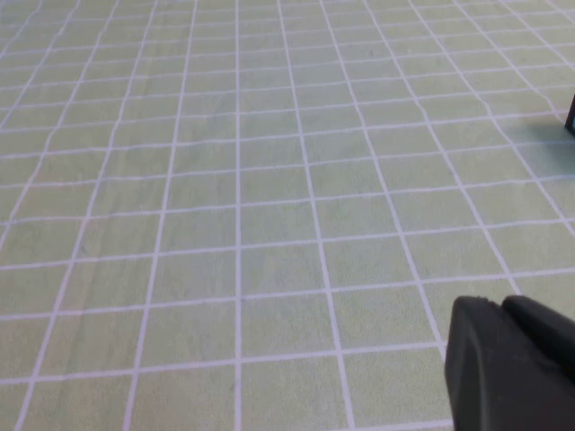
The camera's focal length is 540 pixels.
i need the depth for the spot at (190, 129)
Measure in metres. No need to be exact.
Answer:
Around 0.45 m.
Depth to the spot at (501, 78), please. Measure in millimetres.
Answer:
Around 485 mm.
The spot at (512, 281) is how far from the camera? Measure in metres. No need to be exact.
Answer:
Around 0.30 m.
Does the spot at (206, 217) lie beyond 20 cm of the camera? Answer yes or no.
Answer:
Yes.
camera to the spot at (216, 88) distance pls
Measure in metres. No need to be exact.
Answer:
Around 0.51 m.
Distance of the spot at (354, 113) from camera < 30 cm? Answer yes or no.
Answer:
No.
